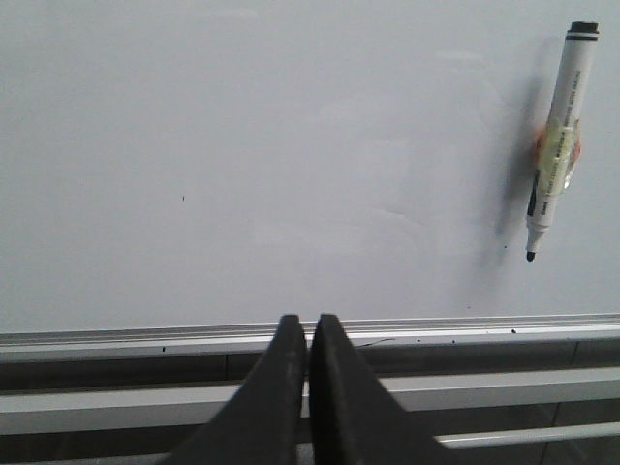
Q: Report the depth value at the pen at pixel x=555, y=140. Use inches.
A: 10.4 inches
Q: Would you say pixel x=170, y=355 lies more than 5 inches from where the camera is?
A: yep
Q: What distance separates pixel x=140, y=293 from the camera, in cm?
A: 28.6 centimetres
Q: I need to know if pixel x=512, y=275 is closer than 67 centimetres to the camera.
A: yep
